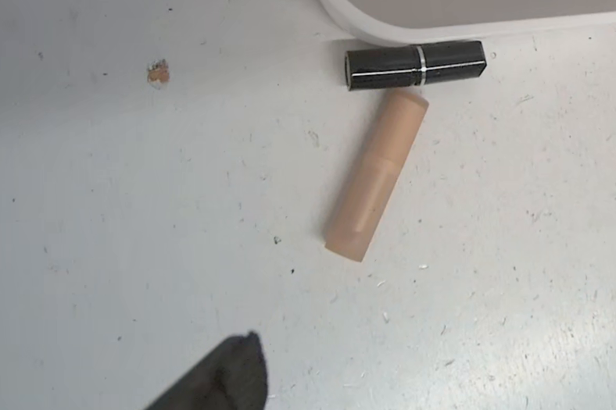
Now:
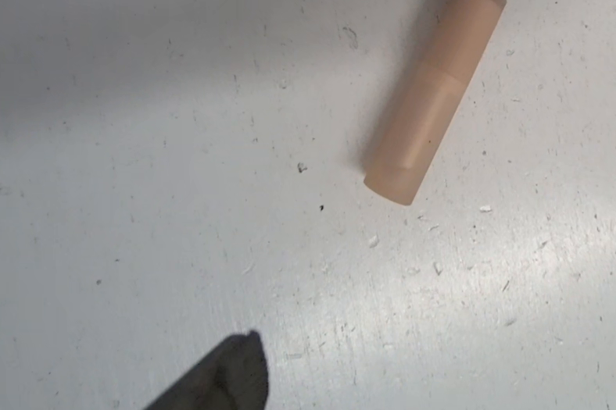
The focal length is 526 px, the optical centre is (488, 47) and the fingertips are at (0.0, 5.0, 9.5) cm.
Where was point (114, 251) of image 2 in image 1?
[130, 312]
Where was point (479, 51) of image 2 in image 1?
[410, 140]
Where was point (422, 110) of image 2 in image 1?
[368, 187]
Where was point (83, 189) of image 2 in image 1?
[109, 264]
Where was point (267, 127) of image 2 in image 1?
[251, 210]
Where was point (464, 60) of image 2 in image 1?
[398, 148]
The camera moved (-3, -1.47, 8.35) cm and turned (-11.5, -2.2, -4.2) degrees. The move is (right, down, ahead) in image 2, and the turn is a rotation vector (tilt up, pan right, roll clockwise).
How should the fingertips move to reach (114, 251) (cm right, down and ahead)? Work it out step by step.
Same point in image 1: (130, 312)
Lens distortion: small, but non-square pixels can throw off triangulation
Depth by eye ≈ 18.3 cm
Right of the camera ≈ -13.2 cm
Down from the camera ≈ 6.7 cm
From the fingertips = (right, down, depth) − fingertips = (-13.2, 6.7, 18.3) − (0.0, 5.0, 9.5) = (-13.2, 1.7, 8.8) cm
Between the fingers? no
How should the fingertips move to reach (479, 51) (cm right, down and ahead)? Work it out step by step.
Same point in image 1: (410, 140)
Lens distortion: small
Without the rotation = (410, 140) rotated by (11.5, 2.2, 4.2) degrees = (429, 28)
Shift in x = 429 − 479 = -50 px
Pixels from centre = 429 − 488 = -59 px
Depth = (focal length × move right − pixels from centre × move ahead) / shift = (526 × (-3) − (-59) × 8.35) / (-50) = (-1578 − (-492.65)) / (-50) = -1085.35 / (-50) = 21.7 cm
Right of the camera = (x − centre x) × depth / focal length = (479 − 488) × 21.7 / 526 = -0.4 cm
Down from the camera = (y − centre y) × depth / focal length = (51 − 47) × 21.7 / 526 = 0.2 cm
From the fingertips = (right, down, depth) − fingertips = (-0.4, 0.2, 21.7) − (0.0, 5.0, 9.5) = (-0.4, -4.8, 12.2) cm
Between the fingers? no
